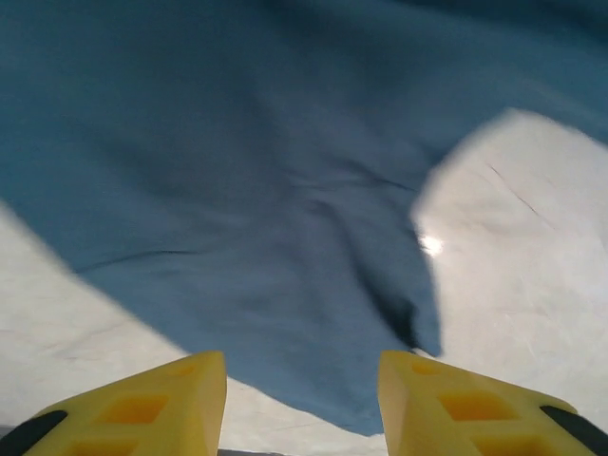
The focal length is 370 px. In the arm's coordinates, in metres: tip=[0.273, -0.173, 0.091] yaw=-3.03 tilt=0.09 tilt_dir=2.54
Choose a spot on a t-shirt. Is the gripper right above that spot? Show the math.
T-shirt: at (247, 171)
Where the gripper would land: (287, 224)
Gap right in the picture ≈ -0.015 m
Gap up in the picture ≈ 0.025 m
Picture right, in the arm's axes = (cos(yaw), sin(yaw)) = (cos(-3.03), sin(-3.03)) = (-0.994, -0.111)
Picture up, in the arm's axes = (-sin(yaw), cos(yaw)) = (0.111, -0.994)
Move = gap right * picture right + gap up * picture up = -0.015 * (-0.994, -0.111) + 0.025 * (0.111, -0.994) = (0.018, -0.023) m
New position = tip + move = (0.273, -0.173) + (0.018, -0.023) = (0.291, -0.196) m
Distance to move = sqrt(0.018^2 + (-0.023)^2) = 0.029 m
Lined up (within 0.02 m)? 0.029 >= 0.02, so no
